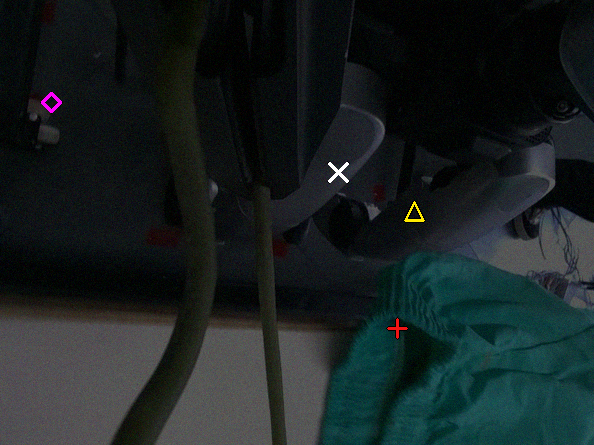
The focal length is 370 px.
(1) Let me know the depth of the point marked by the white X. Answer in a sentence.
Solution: From the lens, the point marked by the white X is about 12.2 inches away.
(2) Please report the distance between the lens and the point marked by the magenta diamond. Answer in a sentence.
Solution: The range from the camera to the point marked by the magenta diamond is 28.2 inches.
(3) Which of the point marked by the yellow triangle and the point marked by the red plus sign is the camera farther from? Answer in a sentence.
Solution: Given the point marked by the yellow triangle and the point marked by the red plus sign, the farther one from the lens is the point marked by the yellow triangle.
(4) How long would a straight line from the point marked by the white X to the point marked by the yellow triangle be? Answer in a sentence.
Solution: The segment joining the point marked by the white X and the point marked by the yellow triangle has a length of 7.9 inches.
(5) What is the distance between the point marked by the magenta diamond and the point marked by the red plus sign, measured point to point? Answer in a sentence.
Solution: The estimated distance from the point marked by the red plus sign to the point marked by the magenta diamond is 31.8 inches.
